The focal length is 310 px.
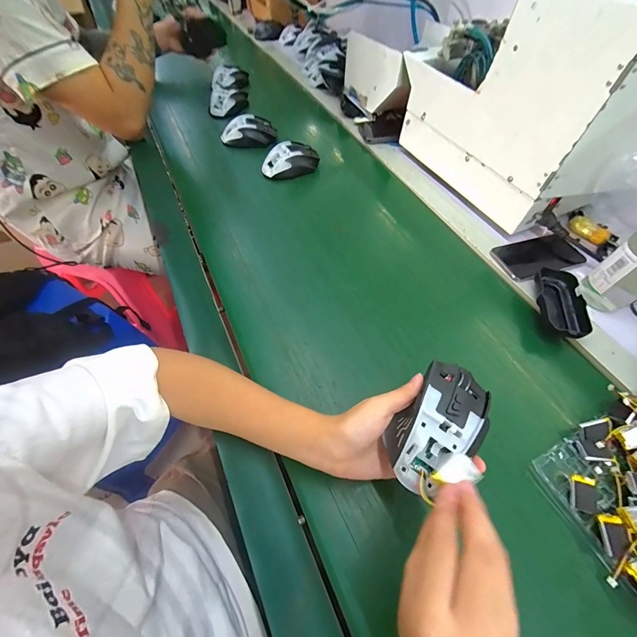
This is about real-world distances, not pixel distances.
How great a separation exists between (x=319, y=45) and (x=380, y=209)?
1.836 ft

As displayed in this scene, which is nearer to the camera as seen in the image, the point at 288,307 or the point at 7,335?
the point at 7,335

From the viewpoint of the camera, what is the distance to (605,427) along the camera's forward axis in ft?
1.07

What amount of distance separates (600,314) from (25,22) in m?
0.98

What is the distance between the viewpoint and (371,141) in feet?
2.24

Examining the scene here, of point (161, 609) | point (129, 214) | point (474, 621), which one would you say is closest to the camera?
point (474, 621)

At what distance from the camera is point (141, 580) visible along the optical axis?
31.6 centimetres

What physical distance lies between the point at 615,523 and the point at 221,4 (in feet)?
6.45

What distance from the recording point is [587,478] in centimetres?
30.8

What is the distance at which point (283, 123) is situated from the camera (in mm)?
1085

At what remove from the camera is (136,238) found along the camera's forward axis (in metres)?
0.78

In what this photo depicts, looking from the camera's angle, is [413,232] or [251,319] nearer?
[413,232]

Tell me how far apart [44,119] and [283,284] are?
631mm

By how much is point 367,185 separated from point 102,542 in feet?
2.56

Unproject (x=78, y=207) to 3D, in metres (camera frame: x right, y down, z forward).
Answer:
(-0.572, -0.265, 0.728)

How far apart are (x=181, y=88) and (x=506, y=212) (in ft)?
3.20

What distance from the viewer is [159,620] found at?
31.5 centimetres

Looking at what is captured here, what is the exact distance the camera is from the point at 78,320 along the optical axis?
61.6 cm

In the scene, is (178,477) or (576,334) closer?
(576,334)

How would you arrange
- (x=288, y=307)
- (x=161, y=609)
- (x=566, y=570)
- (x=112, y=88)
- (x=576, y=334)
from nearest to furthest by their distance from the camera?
(x=566, y=570)
(x=161, y=609)
(x=576, y=334)
(x=112, y=88)
(x=288, y=307)

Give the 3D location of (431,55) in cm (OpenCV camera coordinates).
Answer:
(20.8, -48.4, 56.4)

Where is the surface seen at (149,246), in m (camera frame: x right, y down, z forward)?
(-0.434, -0.186, 0.785)

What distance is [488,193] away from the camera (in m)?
0.51
